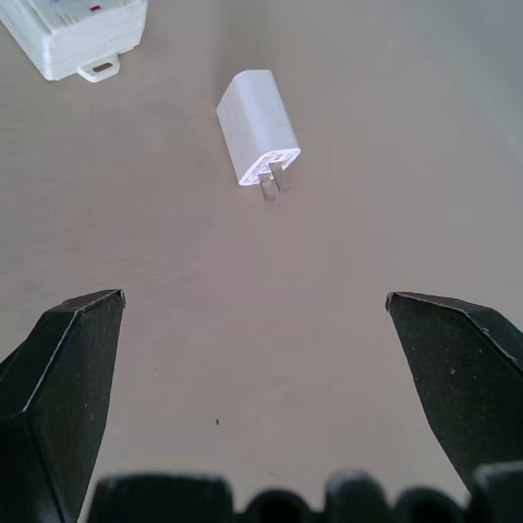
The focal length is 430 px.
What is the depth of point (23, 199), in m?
0.206
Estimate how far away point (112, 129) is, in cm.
23.5
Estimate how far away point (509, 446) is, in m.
0.066
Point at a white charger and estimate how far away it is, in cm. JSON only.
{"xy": [255, 124], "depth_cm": 22.2}
